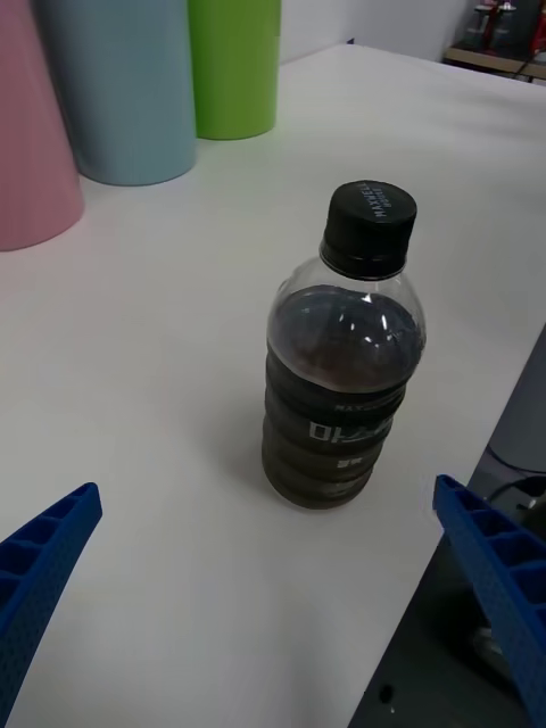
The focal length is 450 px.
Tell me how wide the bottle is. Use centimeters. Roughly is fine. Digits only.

7

